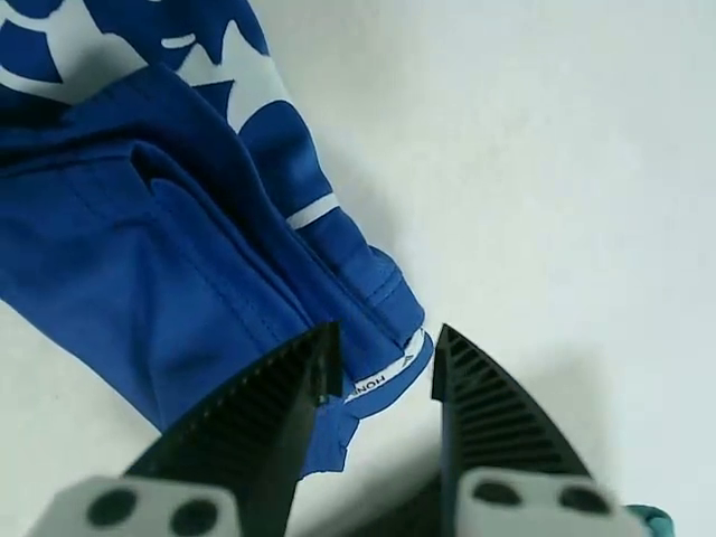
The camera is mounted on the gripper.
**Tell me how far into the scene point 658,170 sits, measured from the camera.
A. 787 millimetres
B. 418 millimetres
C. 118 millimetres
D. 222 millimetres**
D

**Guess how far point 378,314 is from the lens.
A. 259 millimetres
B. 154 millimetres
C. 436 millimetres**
B

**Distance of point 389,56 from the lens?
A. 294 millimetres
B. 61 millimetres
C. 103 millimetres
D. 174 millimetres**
D

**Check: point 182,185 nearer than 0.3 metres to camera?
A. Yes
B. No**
A

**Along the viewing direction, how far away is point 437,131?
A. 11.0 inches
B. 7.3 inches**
B

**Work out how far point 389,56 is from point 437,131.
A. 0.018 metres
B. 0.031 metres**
B

